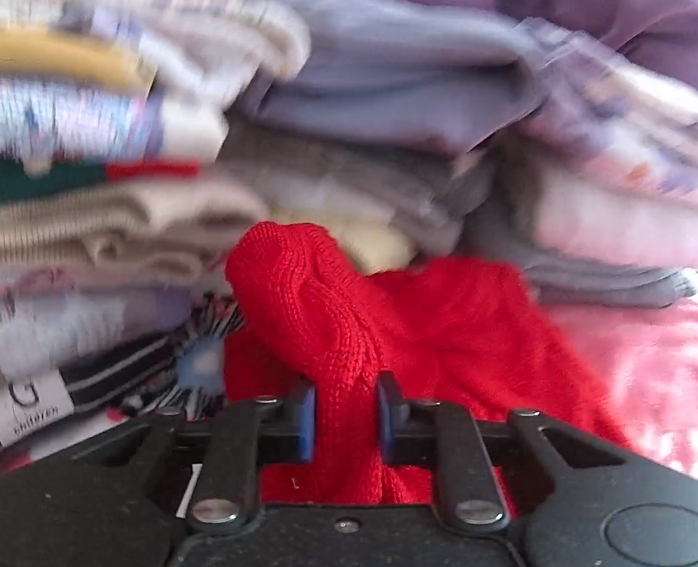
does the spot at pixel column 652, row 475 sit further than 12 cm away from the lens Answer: no
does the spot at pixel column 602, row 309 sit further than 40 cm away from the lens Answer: no
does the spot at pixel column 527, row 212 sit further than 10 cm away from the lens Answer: yes
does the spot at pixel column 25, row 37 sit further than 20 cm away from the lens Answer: no
